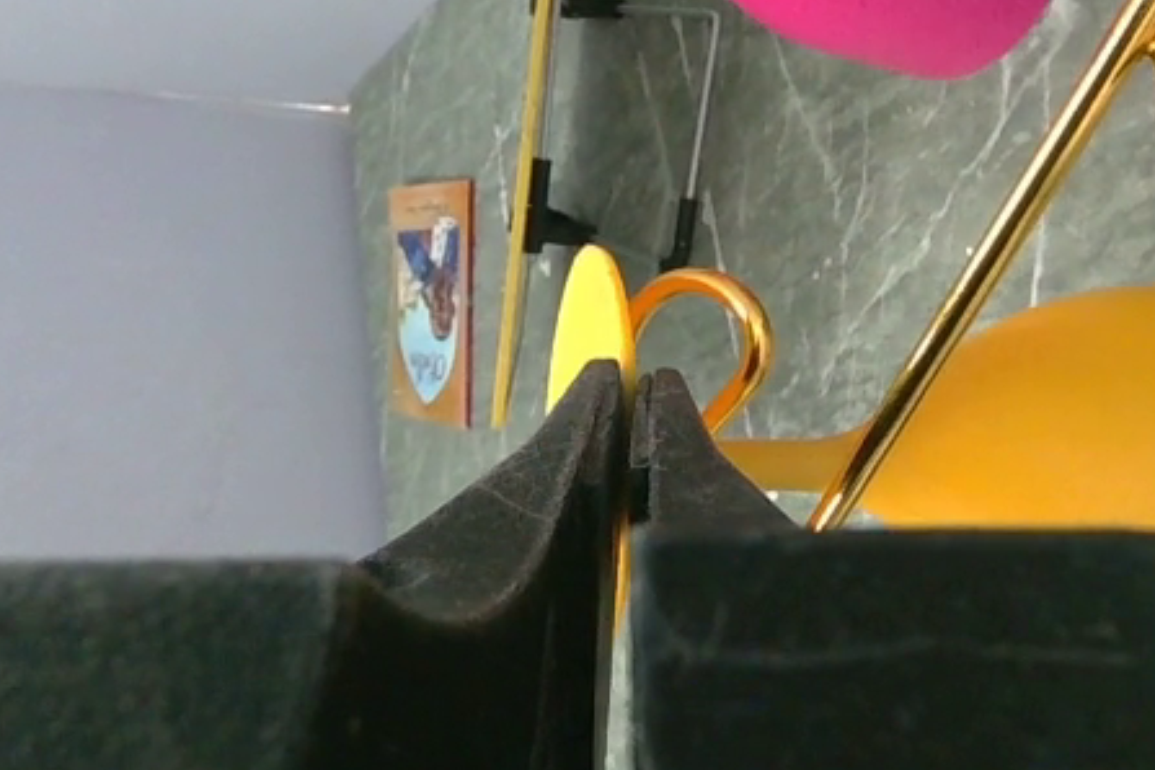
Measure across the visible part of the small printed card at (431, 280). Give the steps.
True span ~ 19.5 cm
Endpoints: (431, 184), (431, 419)
Apparent span = 419 - 184 = 235 px
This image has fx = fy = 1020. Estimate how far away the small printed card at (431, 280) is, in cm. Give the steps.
Distance = focal length * true span / apparent span = 1020 * 19.5 / 235 = 84.6 cm
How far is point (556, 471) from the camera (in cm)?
9.9
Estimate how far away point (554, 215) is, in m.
0.683
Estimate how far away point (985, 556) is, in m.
0.034
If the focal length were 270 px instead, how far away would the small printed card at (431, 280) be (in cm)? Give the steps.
Distance = focal length * true span / apparent span = 270 * 19.5 / 235 = 22.4 cm
